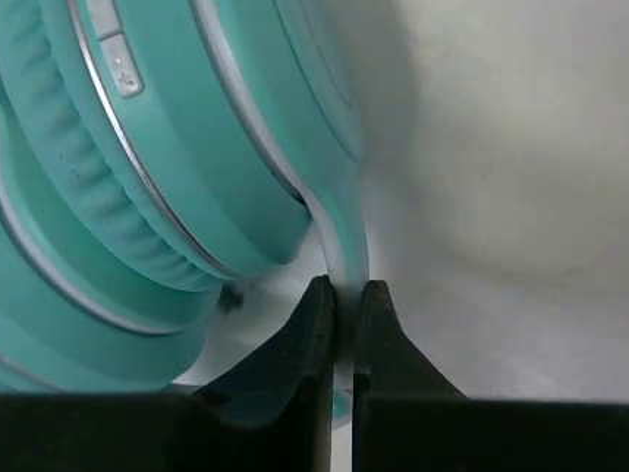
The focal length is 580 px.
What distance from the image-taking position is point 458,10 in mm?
146

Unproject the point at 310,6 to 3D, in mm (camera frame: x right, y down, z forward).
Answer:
(-1, -52, 129)

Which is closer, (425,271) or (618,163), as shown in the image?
(618,163)

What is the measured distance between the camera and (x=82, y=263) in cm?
12.1

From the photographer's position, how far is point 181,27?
0.102 meters

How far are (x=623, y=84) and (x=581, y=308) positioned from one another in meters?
0.064

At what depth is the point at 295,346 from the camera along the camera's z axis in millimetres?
97

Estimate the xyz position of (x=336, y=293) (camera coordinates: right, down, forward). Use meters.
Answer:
(0.005, 0.013, 0.129)

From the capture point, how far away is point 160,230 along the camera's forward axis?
112 millimetres

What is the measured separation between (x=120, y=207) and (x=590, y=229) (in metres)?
0.120

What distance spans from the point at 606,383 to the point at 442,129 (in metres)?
0.091

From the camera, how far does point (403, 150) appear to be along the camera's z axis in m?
0.163

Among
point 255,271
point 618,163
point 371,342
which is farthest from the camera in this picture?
point 618,163

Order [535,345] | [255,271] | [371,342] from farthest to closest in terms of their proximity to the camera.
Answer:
[535,345] → [255,271] → [371,342]

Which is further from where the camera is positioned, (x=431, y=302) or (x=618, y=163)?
(x=431, y=302)

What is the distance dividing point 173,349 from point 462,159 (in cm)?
9.1

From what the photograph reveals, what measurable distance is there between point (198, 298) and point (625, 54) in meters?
0.123

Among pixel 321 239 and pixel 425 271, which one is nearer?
pixel 321 239

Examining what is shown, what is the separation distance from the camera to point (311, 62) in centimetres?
11.9

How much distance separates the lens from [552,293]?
0.533ft

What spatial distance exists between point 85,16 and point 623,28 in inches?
4.82

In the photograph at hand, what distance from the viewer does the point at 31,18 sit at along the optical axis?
0.105m

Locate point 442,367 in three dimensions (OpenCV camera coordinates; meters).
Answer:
(0.041, 0.042, 0.181)
